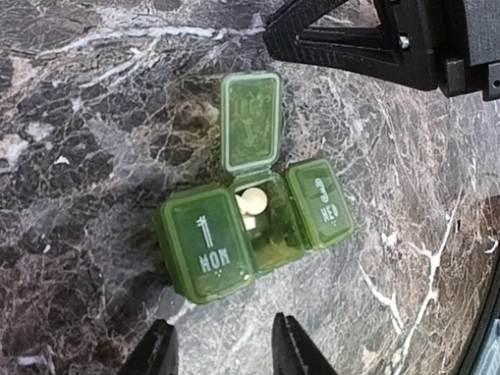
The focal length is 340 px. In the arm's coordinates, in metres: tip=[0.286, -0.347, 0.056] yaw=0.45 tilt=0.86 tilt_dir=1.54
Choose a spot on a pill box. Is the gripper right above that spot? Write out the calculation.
Pill box: pixel (205, 249)
Spot straight below the gripper: (175, 313)
Offset right in the image: about 0.003 m
Offset up in the image: about 0.026 m
Image right, in the arm's axes = (cos(yaw), sin(yaw)) = (cos(0.45), sin(0.45)) = (0.900, 0.435)
Image up, in the arm's axes = (-sin(yaw), cos(yaw)) = (-0.435, 0.900)
Move = offset right * image right + offset up * image up = 0.003 * (0.900, 0.435) + 0.026 * (-0.435, 0.900) = (-0.009, 0.025) m
Goal = tip + move = (0.286, -0.347) + (-0.009, 0.025) = (0.277, -0.322) m
Distance to move = sqrt((-0.009)^2 + 0.025^2) = 0.027 m
Lined up (within 0.02 m)? 0.027 >= 0.02, so no
